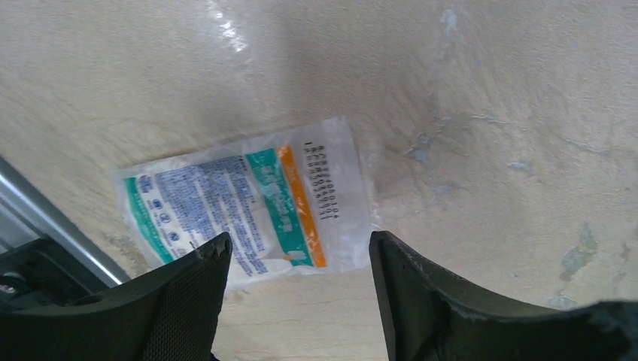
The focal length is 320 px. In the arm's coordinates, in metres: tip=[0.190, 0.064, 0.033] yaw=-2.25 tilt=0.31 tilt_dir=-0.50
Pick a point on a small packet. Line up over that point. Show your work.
Small packet: at (268, 188)
Spot straight below the gripper: (311, 210)
Error right in the image ≈ -0.021 m
Error up in the image ≈ 0.014 m
Image right, in the arm's axes = (cos(yaw), sin(yaw)) = (cos(-2.25), sin(-2.25)) = (-0.628, -0.778)
Image up, in the arm's axes = (-sin(yaw), cos(yaw)) = (0.778, -0.628)
Move = error right × image right + error up × image up = -0.021 × (-0.628, -0.778) + 0.014 × (0.778, -0.628) = (0.024, 0.008) m
Target = tip + move = (0.190, 0.064) + (0.024, 0.008) = (0.214, 0.072) m
Length of the move = √(0.024² + 0.008²) = 0.025 m
Lined up already (within 0.02 m)? 0.025 ≥ 0.02, so no
